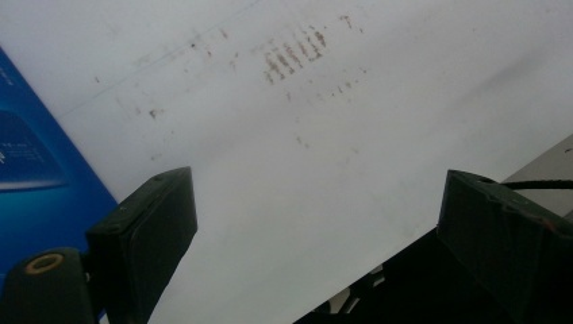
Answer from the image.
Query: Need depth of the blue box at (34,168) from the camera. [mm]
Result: The blue box at (34,168) has a depth from the camera of 204 mm.
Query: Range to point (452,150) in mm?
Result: In camera coordinates, point (452,150) has a depth of 321 mm.
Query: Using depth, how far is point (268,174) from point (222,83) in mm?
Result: As the crow flies, point (268,174) to point (222,83) is 101 mm.
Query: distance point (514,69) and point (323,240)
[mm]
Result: Point (323,240) lies at a distance from point (514,69) of about 285 mm.
